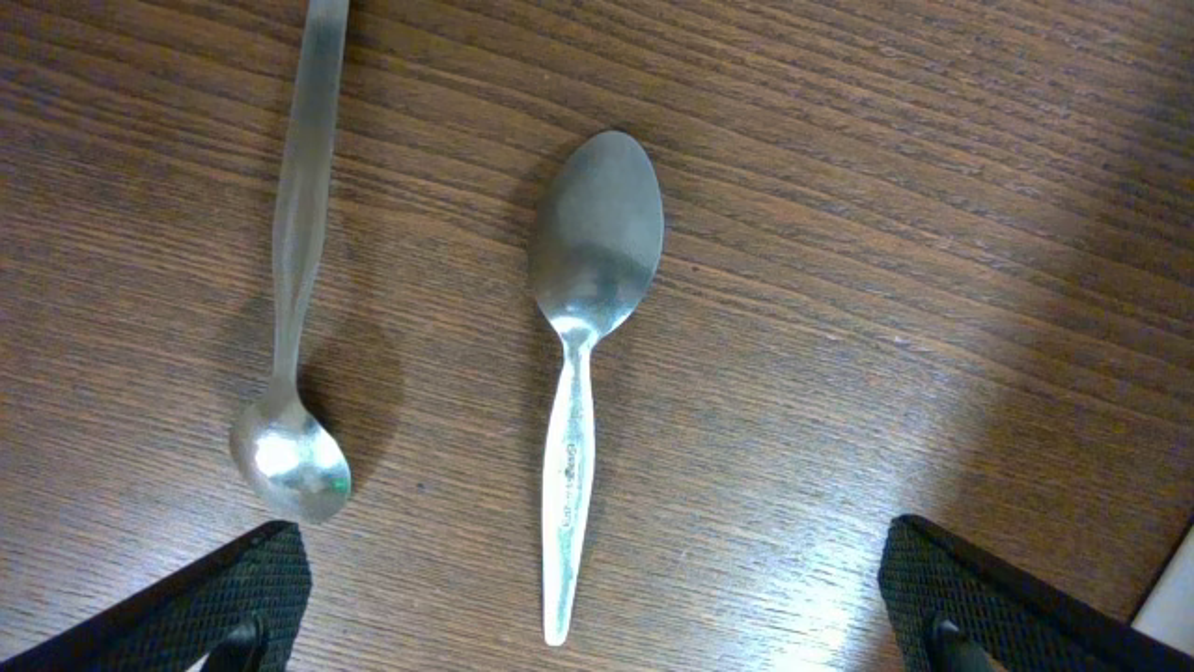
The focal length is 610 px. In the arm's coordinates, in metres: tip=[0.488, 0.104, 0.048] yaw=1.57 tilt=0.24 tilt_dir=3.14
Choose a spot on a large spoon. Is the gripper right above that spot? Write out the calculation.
Large spoon: pixel (583, 355)
Where the gripper would land: (595, 439)
Offset right in the picture ~ -0.002 m
Offset up in the picture ~ 0.021 m
Picture right, in the arm's axes = (cos(yaw), sin(yaw)) = (cos(1.57), sin(1.57)) = (0.001, 1.000)
Picture up, in the arm's axes = (-sin(yaw), cos(yaw)) = (-1.000, 0.001)
Move = offset right * picture right + offset up * picture up = -0.002 * (0.001, 1.000) + 0.021 * (-1.000, 0.001) = (-0.021, -0.002) m
New position = tip + move = (0.488, 0.104) + (-0.021, -0.002) = (0.467, 0.102) m
Distance to move = sqrt((-0.021)**2 + (-0.002)**2) = 0.021 m
Lined up (within 0.02 m)? 0.021 >= 0.02, so no
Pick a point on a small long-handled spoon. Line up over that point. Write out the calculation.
Small long-handled spoon: pixel (295, 280)
Where the gripper would land: (595, 439)
Offset right in the picture ~ -0.063 m
Offset up in the picture ~ 0.038 m
Picture right, in the arm's axes = (cos(yaw), sin(yaw)) = (cos(1.57), sin(1.57)) = (0.001, 1.000)
Picture up, in the arm's axes = (-sin(yaw), cos(yaw)) = (-1.000, 0.001)
Move = offset right * picture right + offset up * picture up = -0.063 * (0.001, 1.000) + 0.038 * (-1.000, 0.001) = (-0.038, -0.063) m
New position = tip + move = (0.488, 0.104) + (-0.038, -0.063) = (0.450, 0.041) m
Distance to move = sqrt((-0.038)**2 + (-0.063)**2) = 0.074 m
Lined up already (within 0.02 m)? 0.074 >= 0.02, so no
